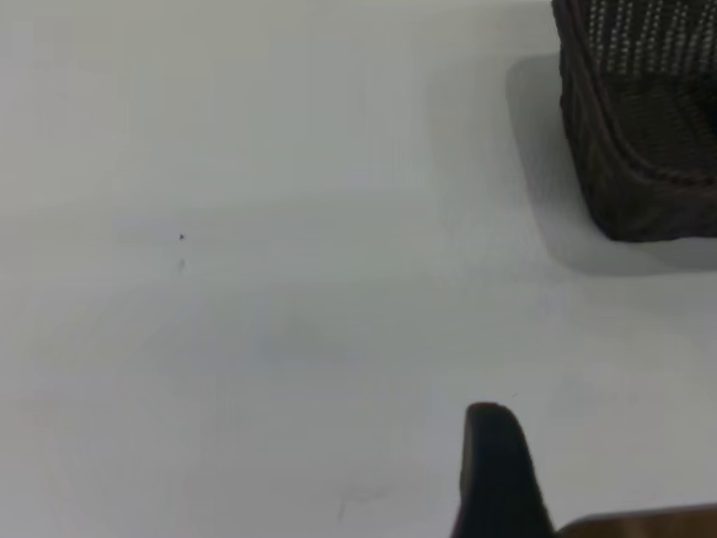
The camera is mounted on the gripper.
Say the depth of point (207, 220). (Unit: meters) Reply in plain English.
0.508 m, roughly.
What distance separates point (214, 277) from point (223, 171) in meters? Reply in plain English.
About 0.085 m, straight-line.
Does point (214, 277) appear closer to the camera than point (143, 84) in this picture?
Yep
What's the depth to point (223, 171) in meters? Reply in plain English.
It's 0.529 m away.
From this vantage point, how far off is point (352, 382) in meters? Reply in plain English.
Somewhere near 0.456 m.
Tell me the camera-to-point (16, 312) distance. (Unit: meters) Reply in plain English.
Looks like 0.467 m.
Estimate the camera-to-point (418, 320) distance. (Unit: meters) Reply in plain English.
0.480 m or so.
